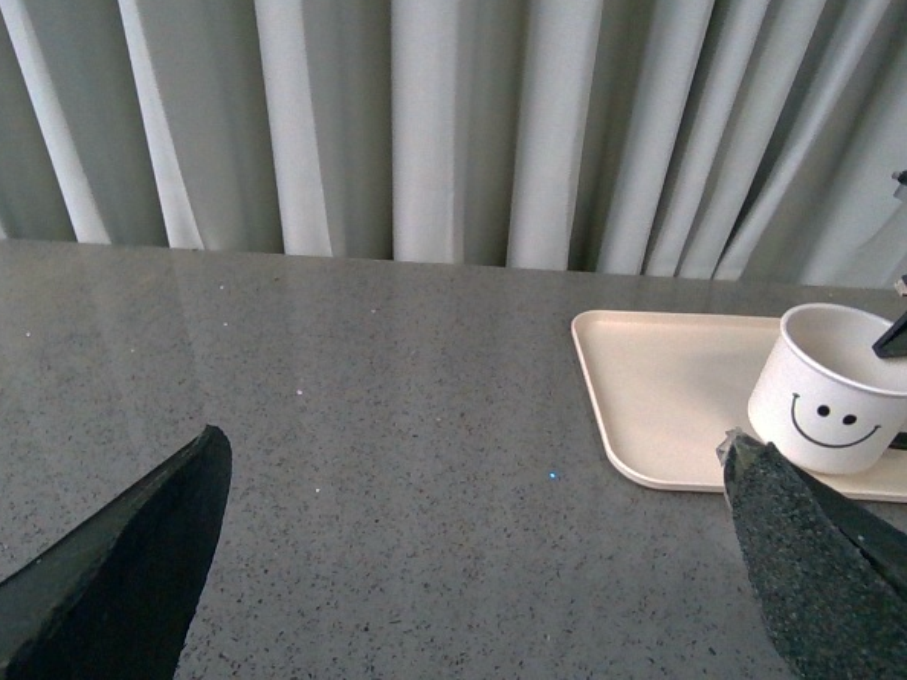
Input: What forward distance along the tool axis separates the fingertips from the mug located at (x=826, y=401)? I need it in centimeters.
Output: 23 centimeters along the approach axis.
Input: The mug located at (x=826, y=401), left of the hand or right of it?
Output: From what I can see, right.
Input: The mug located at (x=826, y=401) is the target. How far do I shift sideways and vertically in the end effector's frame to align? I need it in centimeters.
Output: Shift 25 centimeters to the right and 17 centimeters down.
